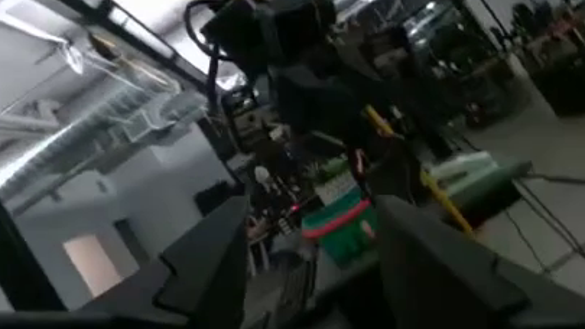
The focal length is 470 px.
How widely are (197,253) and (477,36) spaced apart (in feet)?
17.655

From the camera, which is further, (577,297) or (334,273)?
(334,273)

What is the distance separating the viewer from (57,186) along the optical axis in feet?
14.356

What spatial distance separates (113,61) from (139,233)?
1713 mm

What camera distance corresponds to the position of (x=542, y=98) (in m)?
4.846

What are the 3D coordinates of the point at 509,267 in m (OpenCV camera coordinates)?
(0.033, 0.016, 0.074)

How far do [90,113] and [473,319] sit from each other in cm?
443.6

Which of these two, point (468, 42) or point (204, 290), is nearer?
point (204, 290)

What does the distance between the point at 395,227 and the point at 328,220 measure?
93.7 cm

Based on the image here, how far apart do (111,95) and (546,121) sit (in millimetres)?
4465

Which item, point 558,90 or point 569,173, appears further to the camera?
point 558,90

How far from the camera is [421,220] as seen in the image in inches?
3.66

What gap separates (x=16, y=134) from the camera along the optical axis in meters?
3.659

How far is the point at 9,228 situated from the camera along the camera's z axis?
19.88 inches

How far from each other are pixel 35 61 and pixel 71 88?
0.632 metres

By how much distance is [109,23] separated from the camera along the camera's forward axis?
242.3cm

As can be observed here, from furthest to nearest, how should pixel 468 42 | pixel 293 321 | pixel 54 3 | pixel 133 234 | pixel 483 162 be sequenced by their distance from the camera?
pixel 468 42, pixel 133 234, pixel 54 3, pixel 293 321, pixel 483 162

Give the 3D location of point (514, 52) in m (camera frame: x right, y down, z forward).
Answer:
(2.273, -1.150, 4.767)

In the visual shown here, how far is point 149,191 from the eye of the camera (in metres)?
4.672

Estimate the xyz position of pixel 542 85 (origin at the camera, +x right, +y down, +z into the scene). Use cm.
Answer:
(250.3, -79.5, 469.9)

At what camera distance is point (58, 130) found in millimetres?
4036

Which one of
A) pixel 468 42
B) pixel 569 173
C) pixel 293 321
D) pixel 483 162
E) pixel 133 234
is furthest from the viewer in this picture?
pixel 468 42

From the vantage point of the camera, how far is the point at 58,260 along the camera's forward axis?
14.569 feet
